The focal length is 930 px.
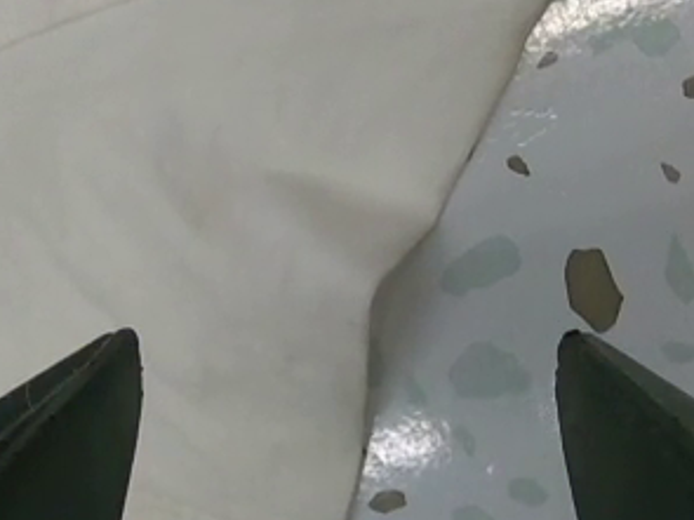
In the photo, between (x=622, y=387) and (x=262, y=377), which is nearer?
(x=622, y=387)

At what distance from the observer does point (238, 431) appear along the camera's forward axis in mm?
254

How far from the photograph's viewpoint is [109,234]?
257mm

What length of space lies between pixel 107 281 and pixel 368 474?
0.294 ft

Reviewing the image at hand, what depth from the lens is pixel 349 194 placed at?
0.234 metres

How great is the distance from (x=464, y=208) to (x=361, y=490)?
3.17 inches

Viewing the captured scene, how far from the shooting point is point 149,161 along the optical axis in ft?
0.818

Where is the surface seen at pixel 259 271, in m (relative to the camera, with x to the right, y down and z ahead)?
(-0.023, 0.003, 0.245)

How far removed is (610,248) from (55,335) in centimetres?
15.6

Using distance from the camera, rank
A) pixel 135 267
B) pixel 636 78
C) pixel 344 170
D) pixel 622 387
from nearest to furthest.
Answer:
pixel 622 387
pixel 636 78
pixel 344 170
pixel 135 267

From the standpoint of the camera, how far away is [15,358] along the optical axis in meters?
0.273

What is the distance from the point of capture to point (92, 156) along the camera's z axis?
25.4cm

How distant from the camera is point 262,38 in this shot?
23.4 cm

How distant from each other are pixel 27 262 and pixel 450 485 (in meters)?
0.135

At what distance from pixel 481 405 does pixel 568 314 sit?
0.106 feet

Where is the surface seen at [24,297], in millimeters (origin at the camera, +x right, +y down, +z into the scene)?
(-93, 11, 269)

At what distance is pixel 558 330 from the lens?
0.224 metres

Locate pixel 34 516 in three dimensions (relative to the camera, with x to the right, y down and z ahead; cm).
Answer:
(-3.4, 2.8, 10.1)

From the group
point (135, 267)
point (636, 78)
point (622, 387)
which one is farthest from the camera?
point (135, 267)

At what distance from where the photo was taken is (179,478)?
0.263 metres

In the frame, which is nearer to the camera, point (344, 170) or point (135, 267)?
point (344, 170)

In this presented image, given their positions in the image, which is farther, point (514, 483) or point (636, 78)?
point (514, 483)

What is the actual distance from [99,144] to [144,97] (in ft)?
0.062
